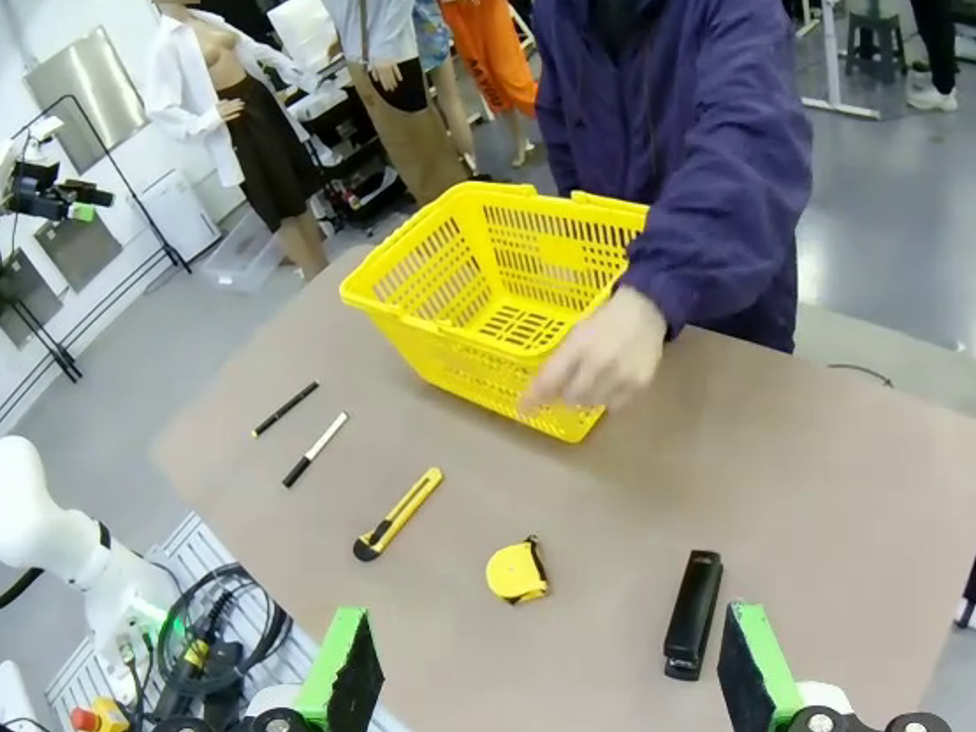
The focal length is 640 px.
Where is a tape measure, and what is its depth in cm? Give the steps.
Position in the image: (516, 572)
Endpoints: (488, 579), (543, 565)
Size in the image = √((543 - 488)² + (579 - 565)²) = 57 px
Physical size ≈ 5.8 cm
Depth = focal length × physical size / size in the image = 640 × 5.8 / 57 = 65.1 cm
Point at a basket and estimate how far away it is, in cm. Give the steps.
Position in the image: (477, 289)
Endpoints: (461, 396), (508, 185)
Size in the image = √((508 - 461)² + (396 - 185)²) = 216 px
Physical size ≈ 28.8 cm
Depth = focal length × physical size / size in the image = 640 × 28.8 / 216 = 85.3 cm
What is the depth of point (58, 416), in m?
3.092
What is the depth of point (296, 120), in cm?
263.4
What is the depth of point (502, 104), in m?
2.975
